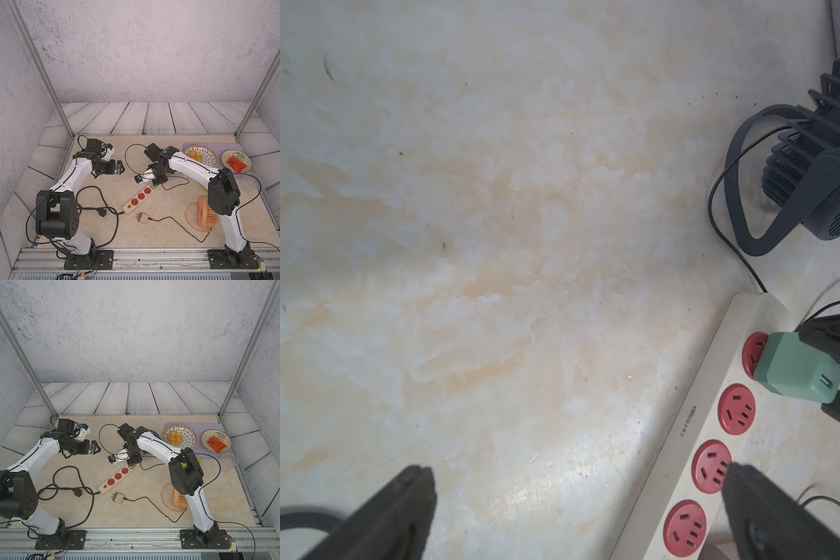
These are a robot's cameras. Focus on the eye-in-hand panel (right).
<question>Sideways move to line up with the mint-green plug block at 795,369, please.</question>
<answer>6.1 inches to the right.</answer>
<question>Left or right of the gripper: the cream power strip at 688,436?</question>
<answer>Right.</answer>
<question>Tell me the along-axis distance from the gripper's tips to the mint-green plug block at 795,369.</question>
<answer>4.1 inches.</answer>
